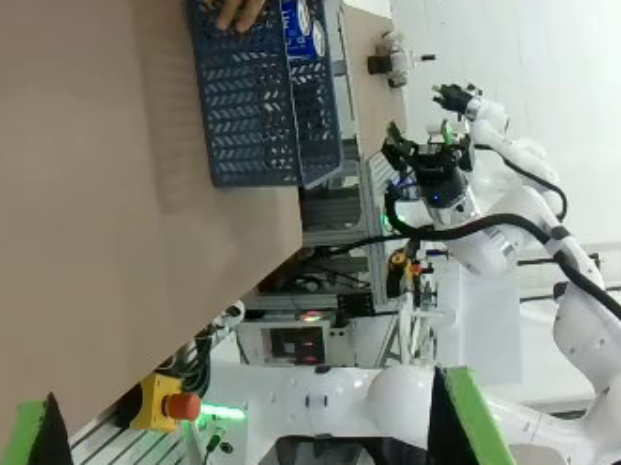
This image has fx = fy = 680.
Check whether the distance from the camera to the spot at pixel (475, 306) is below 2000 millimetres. no
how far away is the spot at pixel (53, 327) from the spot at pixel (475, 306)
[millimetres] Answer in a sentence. Taking depth into account, the spot at pixel (475, 306) and the spot at pixel (53, 327) are 2371 millimetres apart.
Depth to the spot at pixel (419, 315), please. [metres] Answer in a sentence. The spot at pixel (419, 315) has a depth from the camera of 3.011 metres.
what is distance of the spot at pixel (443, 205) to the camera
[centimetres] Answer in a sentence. In camera coordinates, the spot at pixel (443, 205) has a depth of 115.3 centimetres.
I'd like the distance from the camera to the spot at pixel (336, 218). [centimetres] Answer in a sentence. Along the camera's viewing axis, the spot at pixel (336, 218) is 299.2 centimetres out.
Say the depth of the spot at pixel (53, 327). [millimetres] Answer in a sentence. The spot at pixel (53, 327) is at a depth of 550 millimetres.
